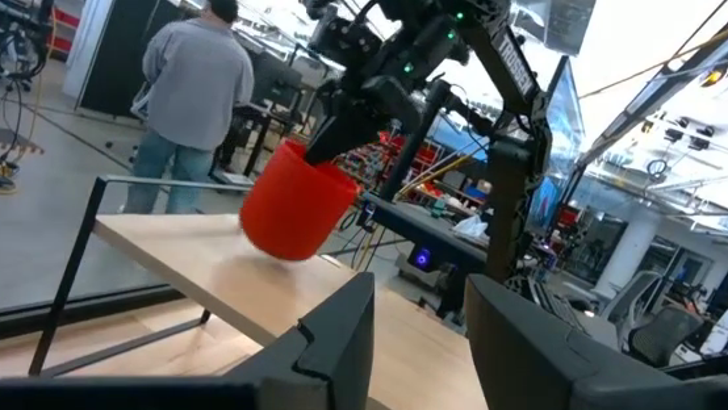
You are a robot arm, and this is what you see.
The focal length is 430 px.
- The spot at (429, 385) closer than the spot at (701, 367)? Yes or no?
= Yes.
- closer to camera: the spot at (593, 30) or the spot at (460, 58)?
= spot at (460, 58)
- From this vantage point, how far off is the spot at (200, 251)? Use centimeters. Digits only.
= 36.5
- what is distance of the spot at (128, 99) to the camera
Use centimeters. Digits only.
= 434.5
